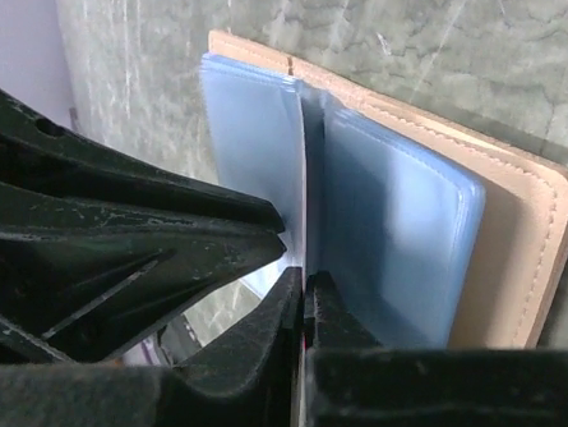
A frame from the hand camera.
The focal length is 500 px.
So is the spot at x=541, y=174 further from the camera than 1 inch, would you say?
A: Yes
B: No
A

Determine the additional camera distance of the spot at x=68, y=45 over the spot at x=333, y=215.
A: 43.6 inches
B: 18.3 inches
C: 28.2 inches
B

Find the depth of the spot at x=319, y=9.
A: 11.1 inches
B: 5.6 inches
B

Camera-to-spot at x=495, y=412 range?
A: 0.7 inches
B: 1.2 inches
B

